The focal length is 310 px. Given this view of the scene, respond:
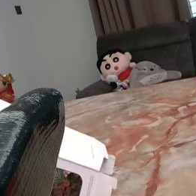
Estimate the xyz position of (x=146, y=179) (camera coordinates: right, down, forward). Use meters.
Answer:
(0.073, 0.125, 0.456)

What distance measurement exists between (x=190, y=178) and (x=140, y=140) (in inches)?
7.78

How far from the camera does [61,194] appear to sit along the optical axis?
0.350 meters

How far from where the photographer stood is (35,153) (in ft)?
0.240

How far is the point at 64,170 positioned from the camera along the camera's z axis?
1.161 ft

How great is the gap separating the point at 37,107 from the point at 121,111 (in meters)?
0.785

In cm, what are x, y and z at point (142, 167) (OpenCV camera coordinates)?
(7.3, 11.6, 49.7)

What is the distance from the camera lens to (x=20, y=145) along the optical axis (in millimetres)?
66

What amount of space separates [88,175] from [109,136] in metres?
0.321

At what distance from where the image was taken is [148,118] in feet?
2.388

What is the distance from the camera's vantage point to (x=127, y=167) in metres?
0.516

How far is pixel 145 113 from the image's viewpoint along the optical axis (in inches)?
30.70

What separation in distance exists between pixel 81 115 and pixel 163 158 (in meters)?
0.469

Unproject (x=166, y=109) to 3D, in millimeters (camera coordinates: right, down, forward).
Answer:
(174, 29, 765)

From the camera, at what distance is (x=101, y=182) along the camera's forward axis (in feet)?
1.254

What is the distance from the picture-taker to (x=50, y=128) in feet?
0.280

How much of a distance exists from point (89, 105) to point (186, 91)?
0.337m

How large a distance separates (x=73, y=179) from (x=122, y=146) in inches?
10.26
